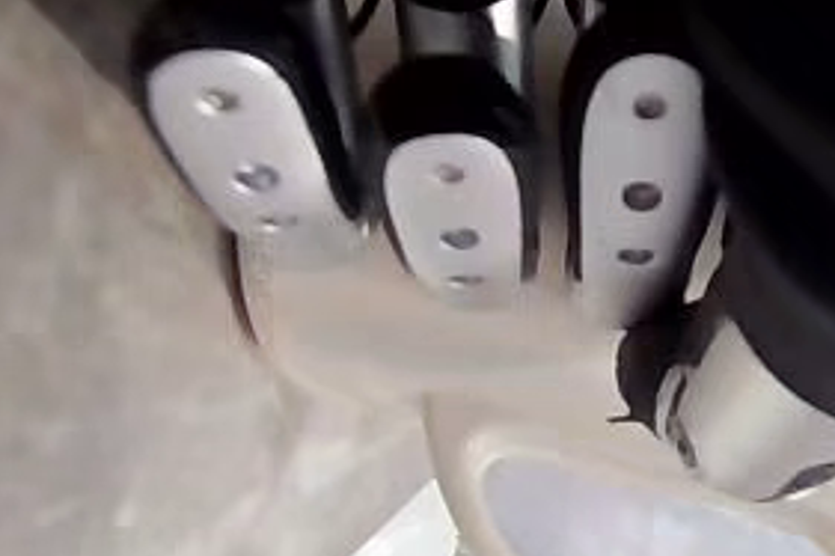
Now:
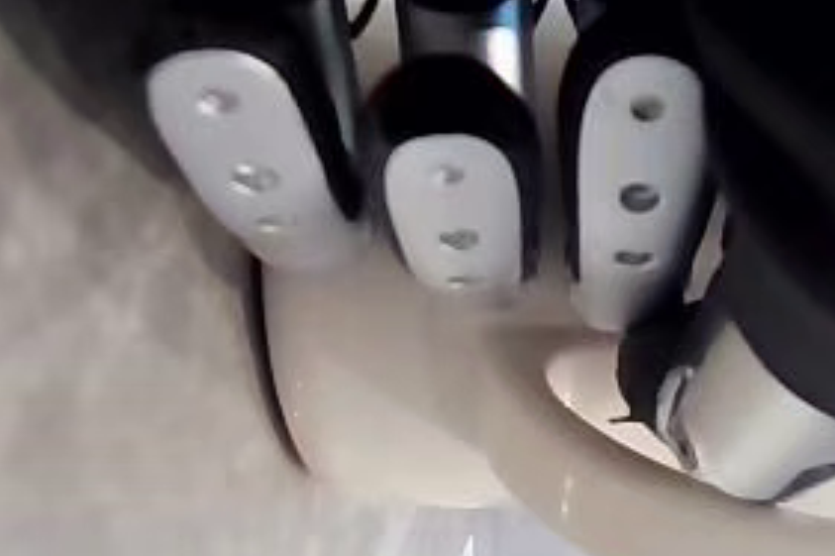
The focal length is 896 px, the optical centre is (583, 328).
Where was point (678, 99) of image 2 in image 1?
on the gripper
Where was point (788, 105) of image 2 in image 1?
on the gripper
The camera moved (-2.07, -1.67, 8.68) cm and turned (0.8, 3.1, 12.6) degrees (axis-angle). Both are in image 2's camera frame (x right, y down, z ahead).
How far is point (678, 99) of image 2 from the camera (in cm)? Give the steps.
In image 1: it moves with the camera, so can't triangulate
Depth ≈ 8.0 cm
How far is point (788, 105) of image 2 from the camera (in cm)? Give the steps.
In image 1: it moves with the camera, so can't triangulate
Depth ≈ 6.4 cm
